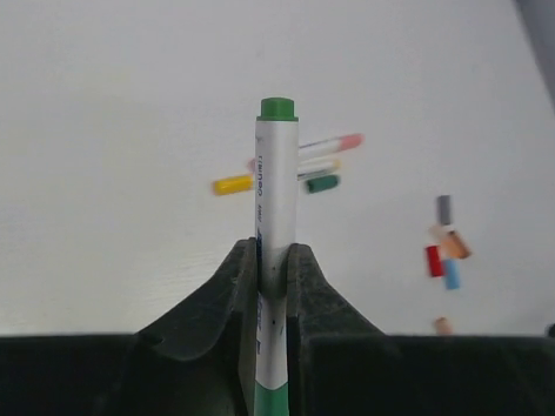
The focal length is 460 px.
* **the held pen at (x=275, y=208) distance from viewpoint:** 13.3 cm.
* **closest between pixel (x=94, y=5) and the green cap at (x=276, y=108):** The green cap at (x=276, y=108).
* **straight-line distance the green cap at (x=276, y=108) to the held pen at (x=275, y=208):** 3.0 cm.
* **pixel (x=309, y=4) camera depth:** 43.6 cm.
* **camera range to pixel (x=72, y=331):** 29.4 cm.
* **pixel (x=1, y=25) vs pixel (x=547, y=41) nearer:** Pixel (x=1, y=25).
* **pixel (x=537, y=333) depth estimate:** 45.5 cm.
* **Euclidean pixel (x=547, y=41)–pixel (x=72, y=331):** 74.5 cm.
